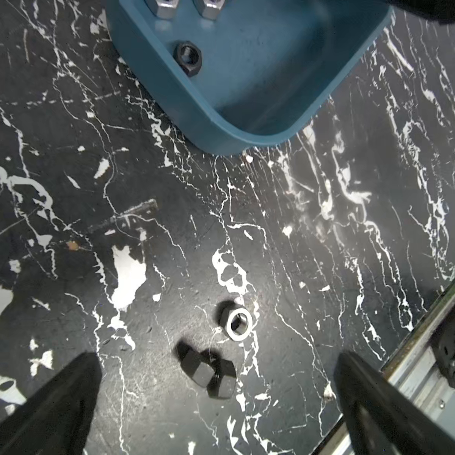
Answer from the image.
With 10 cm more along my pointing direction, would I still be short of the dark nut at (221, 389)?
no
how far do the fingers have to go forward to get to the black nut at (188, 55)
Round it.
approx. 0.18 m
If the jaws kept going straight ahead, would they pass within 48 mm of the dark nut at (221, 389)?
no
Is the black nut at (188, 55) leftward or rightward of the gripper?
left
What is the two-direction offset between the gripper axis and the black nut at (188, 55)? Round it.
left by 0.03 m / up by 0.11 m
